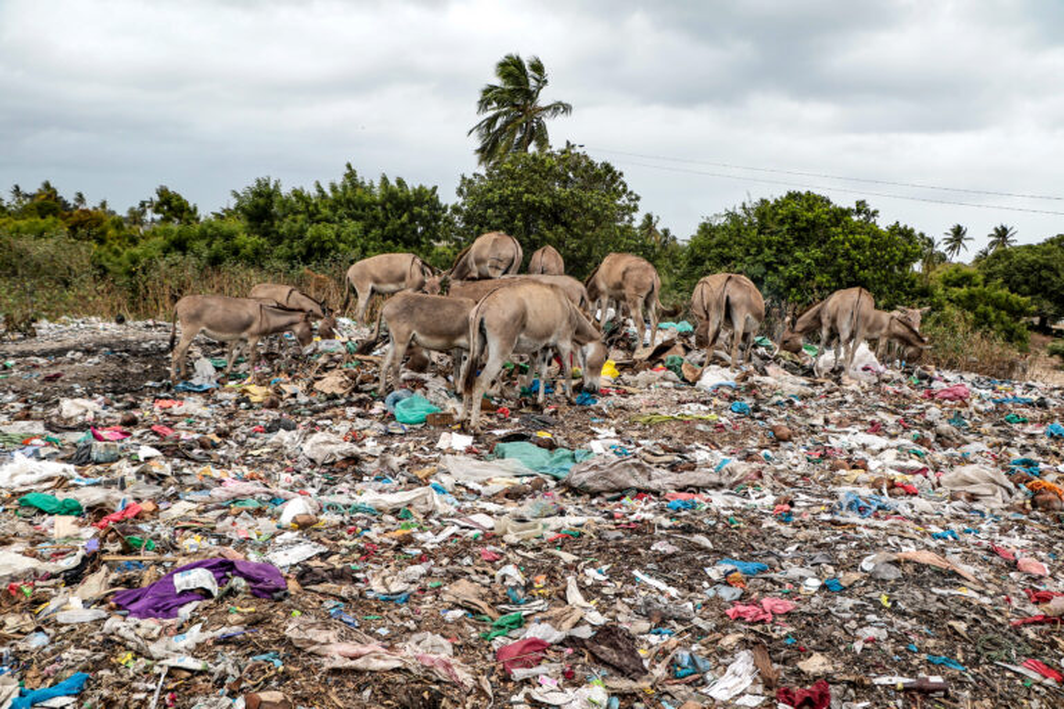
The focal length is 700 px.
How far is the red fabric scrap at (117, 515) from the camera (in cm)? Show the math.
Edge pixels: (97, 528), (140, 505)
Actual size ≈ 37.5 cm
Size in pixels = √((140 − 97)² + (528 − 505)²) = 49 px
Distance = focal length × actual size ÷ size in pixels = 700 × 37.5 ÷ 49 = 535.7 cm
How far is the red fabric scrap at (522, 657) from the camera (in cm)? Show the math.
Edge pixels: (495, 658), (550, 644)
Actual size ≈ 31.9 cm
Size in pixels = √((550 − 495)² + (658 − 644)²) = 57 px
Distance = focal length × actual size ÷ size in pixels = 700 × 31.9 ÷ 57 = 391.8 cm
